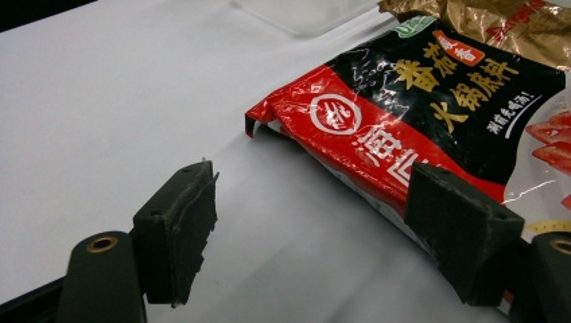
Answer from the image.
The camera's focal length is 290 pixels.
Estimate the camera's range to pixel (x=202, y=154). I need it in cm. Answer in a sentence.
Pixel (x=202, y=154) sits 17.1cm from the camera.
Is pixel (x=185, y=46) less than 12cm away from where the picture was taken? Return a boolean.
False
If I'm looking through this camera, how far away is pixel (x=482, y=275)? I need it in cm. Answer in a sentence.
The camera sees pixel (x=482, y=275) at a depth of 6.9cm.
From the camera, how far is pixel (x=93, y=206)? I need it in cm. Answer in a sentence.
The estimated depth of pixel (x=93, y=206) from the camera is 15.3cm.
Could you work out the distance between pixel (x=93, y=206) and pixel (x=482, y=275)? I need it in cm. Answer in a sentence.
Taking depth into account, pixel (x=93, y=206) and pixel (x=482, y=275) are 17.0cm apart.
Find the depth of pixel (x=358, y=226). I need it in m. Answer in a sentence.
From the lens, pixel (x=358, y=226) is about 0.135m away.
